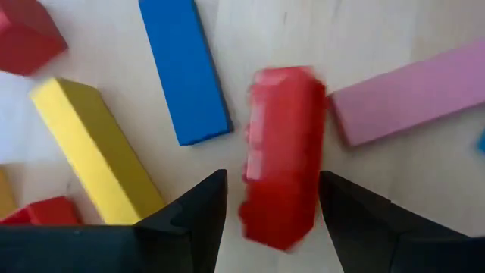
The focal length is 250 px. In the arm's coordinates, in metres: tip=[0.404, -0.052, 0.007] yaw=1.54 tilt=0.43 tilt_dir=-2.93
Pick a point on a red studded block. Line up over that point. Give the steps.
Red studded block: at (282, 152)
Going straight down, the gripper lands at: (267, 181)
Gap right in the image ≈ 0.006 m
Gap up in the image ≈ 0.013 m
Image right, in the arm's axes = (cos(yaw), sin(yaw)) = (cos(1.54), sin(1.54)) = (0.031, 1.000)
Image up, in the arm's axes = (-sin(yaw), cos(yaw)) = (-1.000, 0.031)
Move = gap right × image right + gap up × image up = 0.006 × (0.031, 1.000) + 0.013 × (-1.000, 0.031) = (-0.013, 0.006) m
New position = tip + move = (0.404, -0.052) + (-0.013, 0.006) = (0.391, -0.046) m
Length of the move = √((-0.013)² + 0.006²) = 0.014 m
Lined up to begin with (within 0.02 m)? 0.014 < 0.02, so yes
